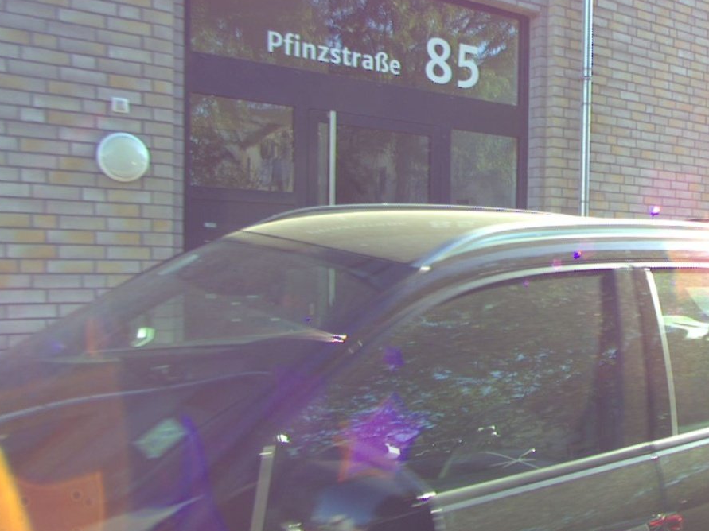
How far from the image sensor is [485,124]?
6.33 meters

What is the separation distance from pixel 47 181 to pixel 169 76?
3.03ft

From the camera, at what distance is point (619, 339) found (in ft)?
9.29

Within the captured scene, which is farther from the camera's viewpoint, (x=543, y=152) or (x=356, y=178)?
(x=356, y=178)

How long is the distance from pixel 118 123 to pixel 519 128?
3.12m

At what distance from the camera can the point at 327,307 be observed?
1584mm

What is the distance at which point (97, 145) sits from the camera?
15.9ft

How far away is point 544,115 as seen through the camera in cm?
649

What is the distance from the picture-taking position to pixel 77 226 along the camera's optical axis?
4.83 metres

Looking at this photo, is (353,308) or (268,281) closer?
(353,308)

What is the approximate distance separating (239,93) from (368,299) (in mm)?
4138

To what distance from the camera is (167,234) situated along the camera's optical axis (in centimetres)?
506

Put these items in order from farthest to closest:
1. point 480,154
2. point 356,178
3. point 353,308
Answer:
point 356,178
point 480,154
point 353,308

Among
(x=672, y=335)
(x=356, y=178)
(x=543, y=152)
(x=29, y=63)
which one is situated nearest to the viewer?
(x=672, y=335)

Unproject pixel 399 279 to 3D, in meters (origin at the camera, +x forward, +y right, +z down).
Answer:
(1.60, 0.10, 0.03)

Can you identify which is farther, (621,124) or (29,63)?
(621,124)

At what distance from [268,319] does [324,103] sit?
4.31 meters

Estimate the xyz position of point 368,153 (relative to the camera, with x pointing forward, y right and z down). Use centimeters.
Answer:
(968, 19, -129)

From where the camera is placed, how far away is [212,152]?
738cm

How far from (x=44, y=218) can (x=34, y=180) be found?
211 mm

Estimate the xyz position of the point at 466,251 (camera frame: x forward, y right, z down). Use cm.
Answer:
(159, 23, -3)

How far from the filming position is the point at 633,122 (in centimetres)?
678

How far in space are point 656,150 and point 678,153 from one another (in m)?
0.29
